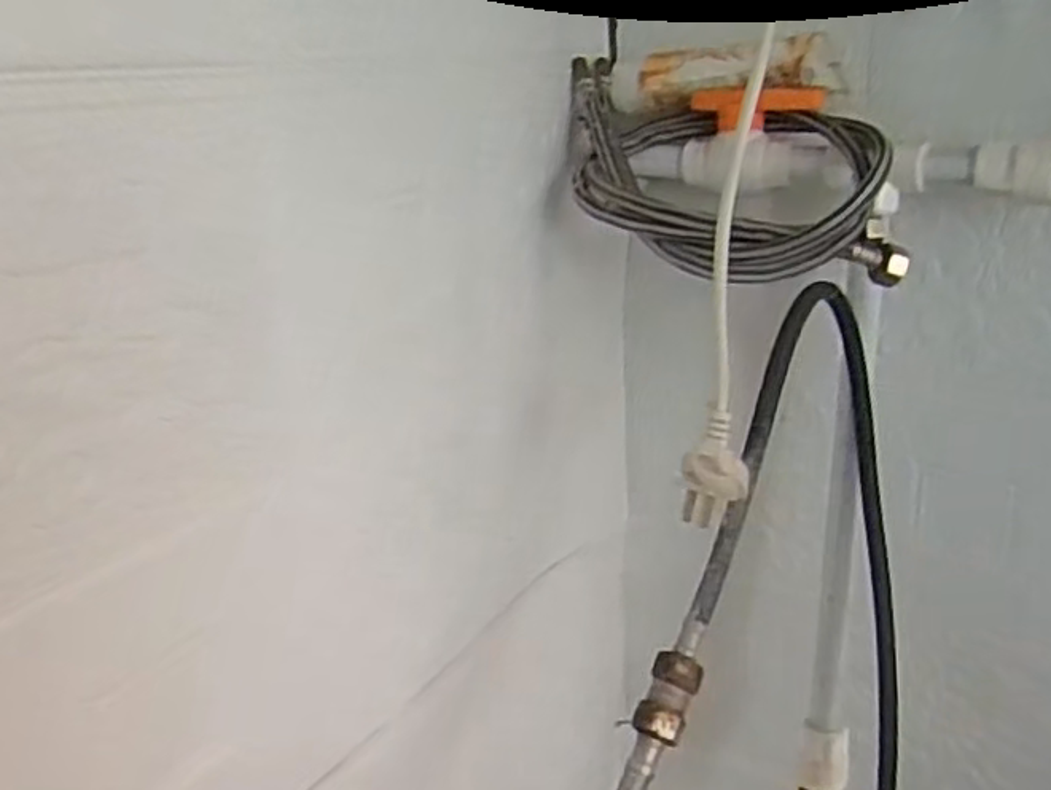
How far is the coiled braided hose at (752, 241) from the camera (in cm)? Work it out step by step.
Endpoints: (572, 176), (909, 257)
True size ≈ 21.8 cm
Size in pixels = √((909 - 572)² + (257 - 176)²) = 347 px
Focal length ≈ 980 px
Distance = focal length · true size / size in pixels = 980 · 21.8 / 347 = 61.6 cm
